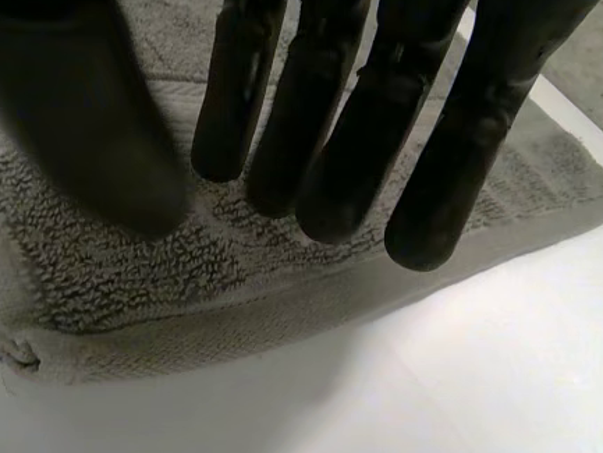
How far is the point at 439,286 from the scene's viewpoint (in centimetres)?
19.6

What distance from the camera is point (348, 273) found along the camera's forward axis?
0.169 metres

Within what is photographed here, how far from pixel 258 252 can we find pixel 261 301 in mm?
15

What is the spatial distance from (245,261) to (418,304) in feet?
0.212

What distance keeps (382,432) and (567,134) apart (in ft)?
1.094

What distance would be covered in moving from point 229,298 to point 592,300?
0.658ft

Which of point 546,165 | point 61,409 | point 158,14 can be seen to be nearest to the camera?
point 61,409

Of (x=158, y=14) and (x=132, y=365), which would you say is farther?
(x=158, y=14)

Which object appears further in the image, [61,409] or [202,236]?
[202,236]

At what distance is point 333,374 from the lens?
0.145m

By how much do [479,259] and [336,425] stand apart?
0.116 meters

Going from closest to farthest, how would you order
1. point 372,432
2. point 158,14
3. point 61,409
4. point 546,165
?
point 61,409, point 372,432, point 158,14, point 546,165

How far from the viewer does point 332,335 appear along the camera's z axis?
0.152 m

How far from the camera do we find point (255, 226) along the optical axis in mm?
159

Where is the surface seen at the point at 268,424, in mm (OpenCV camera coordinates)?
(-8, 46, 124)

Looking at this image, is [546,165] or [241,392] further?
[546,165]

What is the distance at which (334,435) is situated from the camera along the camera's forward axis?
0.437 feet

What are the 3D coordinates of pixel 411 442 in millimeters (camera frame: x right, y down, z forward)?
(29, 57, 145)

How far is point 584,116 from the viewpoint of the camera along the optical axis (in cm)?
61.5

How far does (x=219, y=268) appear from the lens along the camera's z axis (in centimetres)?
14.3

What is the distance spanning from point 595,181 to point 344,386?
0.293m

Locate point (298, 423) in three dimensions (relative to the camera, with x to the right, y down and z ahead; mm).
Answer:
(-1, 47, 129)

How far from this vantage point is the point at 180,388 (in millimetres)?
118
